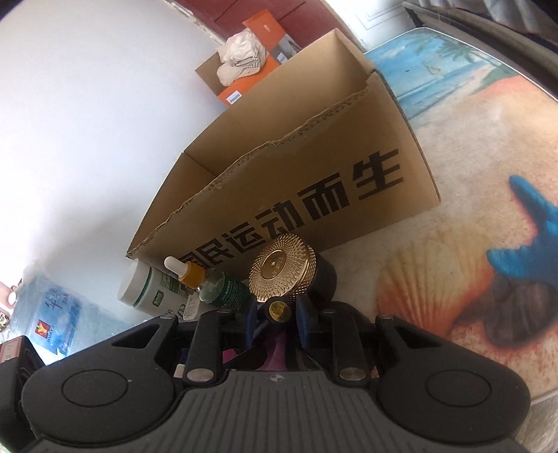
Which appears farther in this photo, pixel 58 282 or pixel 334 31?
pixel 58 282

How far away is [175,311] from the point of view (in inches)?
9.83

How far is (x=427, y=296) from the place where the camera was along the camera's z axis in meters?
0.14

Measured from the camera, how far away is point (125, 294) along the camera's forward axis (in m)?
0.23

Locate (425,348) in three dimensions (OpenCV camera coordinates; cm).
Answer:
(4.2, 3.2, 6.1)

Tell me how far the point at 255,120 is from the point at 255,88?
4.9cm

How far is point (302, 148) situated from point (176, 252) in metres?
0.17

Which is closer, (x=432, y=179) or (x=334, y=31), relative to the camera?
(x=432, y=179)

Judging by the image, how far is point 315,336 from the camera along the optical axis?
0.09 meters

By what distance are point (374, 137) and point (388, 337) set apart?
0.10 meters

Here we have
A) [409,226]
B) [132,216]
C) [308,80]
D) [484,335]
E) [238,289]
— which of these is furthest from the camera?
[132,216]

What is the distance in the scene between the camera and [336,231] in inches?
7.74

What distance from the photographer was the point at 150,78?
1.05m

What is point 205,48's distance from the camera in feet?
4.68

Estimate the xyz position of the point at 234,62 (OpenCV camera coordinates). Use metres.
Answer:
(-0.221, -0.910, 1.126)

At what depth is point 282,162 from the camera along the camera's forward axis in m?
0.15

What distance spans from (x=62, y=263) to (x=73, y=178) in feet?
1.01

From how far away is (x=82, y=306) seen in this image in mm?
497

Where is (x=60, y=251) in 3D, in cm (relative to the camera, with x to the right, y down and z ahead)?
(-70.0, 4.6, 62.8)

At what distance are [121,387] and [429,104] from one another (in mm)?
317

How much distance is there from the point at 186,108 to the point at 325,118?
1.33m

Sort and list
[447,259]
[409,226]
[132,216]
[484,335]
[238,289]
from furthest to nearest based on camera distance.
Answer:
1. [132,216]
2. [238,289]
3. [409,226]
4. [447,259]
5. [484,335]

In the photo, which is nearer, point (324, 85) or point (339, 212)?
point (339, 212)
